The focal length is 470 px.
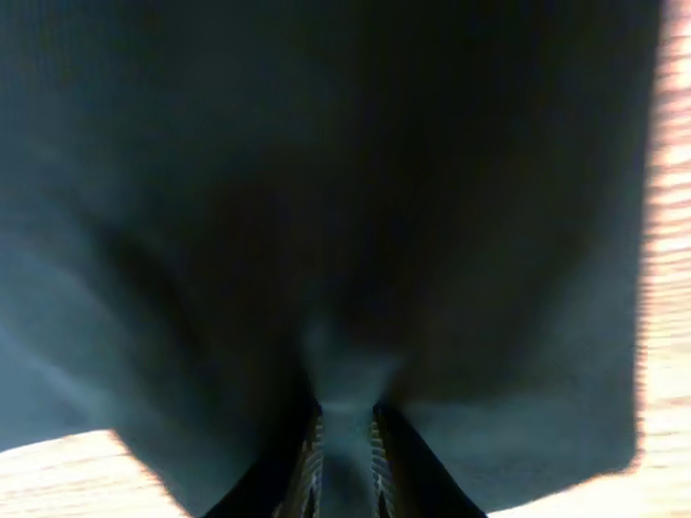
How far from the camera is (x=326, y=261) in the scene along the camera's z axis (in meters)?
0.108

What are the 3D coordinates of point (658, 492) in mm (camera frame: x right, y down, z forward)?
(105, 78, 155)

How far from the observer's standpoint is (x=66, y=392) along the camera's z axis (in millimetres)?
148

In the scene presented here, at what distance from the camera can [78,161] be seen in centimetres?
9.9

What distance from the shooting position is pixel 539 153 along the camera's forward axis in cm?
9.3

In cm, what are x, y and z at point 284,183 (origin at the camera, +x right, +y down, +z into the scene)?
(-1.3, -1.6, 9.9)

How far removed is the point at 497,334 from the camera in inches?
4.63

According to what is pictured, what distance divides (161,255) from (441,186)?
6.8cm

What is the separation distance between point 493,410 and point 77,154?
4.90 inches

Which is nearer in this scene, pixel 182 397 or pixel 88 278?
pixel 88 278

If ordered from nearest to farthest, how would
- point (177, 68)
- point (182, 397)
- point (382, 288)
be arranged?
point (177, 68) < point (382, 288) < point (182, 397)

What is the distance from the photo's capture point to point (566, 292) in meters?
0.111

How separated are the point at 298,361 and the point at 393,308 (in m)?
0.030

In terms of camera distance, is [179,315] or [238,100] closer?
[238,100]

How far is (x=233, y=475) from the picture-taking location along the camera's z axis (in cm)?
16.4

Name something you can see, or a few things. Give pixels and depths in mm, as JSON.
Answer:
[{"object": "black shirt", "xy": [318, 187], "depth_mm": 99}]

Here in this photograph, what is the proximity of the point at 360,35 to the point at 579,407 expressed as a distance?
4.60 inches

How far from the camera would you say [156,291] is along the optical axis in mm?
120
